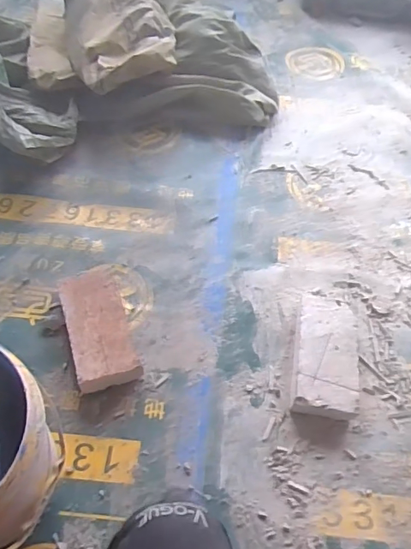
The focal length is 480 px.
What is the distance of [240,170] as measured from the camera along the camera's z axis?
111.6 cm

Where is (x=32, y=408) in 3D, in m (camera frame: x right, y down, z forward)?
(-0.202, 0.157, 0.568)

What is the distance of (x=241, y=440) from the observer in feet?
2.598

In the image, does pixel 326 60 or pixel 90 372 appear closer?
pixel 90 372

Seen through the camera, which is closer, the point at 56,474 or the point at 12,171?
the point at 56,474

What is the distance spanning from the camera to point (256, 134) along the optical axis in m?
1.179

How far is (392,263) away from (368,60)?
71.9 centimetres

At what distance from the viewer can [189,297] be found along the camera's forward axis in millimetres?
932

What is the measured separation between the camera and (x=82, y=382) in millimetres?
778

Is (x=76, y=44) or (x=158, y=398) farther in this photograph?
(x=76, y=44)

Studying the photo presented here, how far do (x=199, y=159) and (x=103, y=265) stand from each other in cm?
36.9

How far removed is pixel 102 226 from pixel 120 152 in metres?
0.222

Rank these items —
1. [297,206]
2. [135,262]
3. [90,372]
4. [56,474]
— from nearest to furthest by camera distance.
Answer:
[56,474]
[90,372]
[135,262]
[297,206]

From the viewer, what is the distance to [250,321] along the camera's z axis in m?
0.909

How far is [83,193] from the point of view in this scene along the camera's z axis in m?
1.056

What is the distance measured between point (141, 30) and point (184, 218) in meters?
0.477

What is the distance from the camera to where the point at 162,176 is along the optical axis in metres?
1.101

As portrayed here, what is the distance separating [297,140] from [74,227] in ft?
1.893

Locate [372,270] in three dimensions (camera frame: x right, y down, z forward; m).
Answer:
(0.339, -0.009, 0.985)

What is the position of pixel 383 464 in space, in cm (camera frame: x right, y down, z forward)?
(28.7, 30.7, 78.4)

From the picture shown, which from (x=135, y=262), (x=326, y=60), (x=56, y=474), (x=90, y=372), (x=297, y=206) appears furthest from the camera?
(x=326, y=60)

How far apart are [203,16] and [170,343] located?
834 mm

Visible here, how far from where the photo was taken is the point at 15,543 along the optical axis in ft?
2.035
